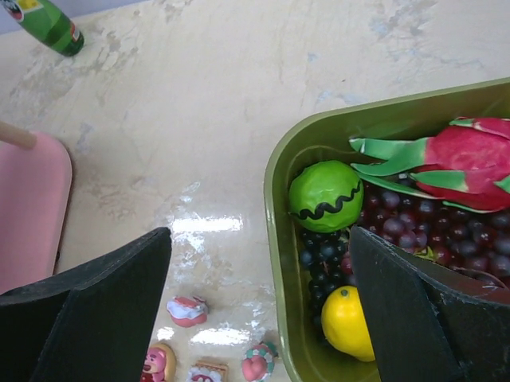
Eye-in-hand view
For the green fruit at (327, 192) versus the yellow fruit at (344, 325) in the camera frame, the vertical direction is up.
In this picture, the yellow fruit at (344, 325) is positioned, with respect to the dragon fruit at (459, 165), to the left.
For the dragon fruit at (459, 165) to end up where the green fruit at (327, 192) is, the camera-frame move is 11.5 centimeters to the left, 2.5 centimeters down and 3.1 centimeters forward.
